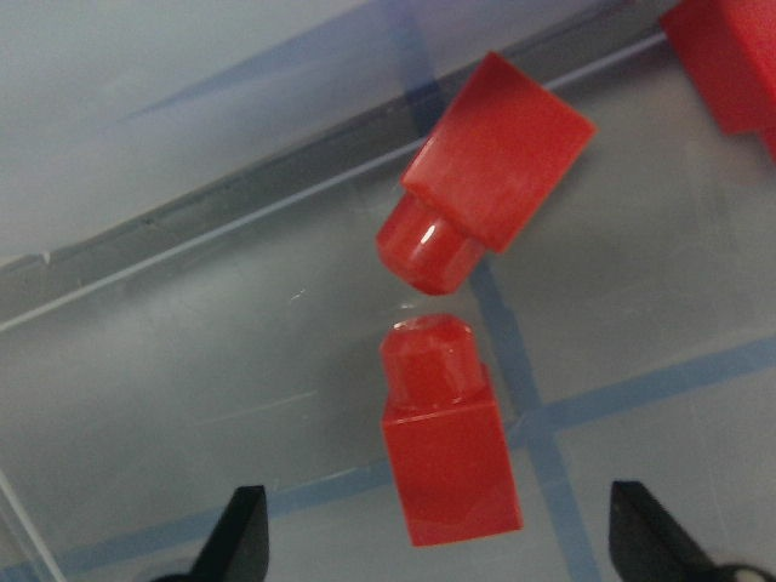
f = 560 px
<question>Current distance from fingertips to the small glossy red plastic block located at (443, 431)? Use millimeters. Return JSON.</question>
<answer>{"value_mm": 27}</answer>
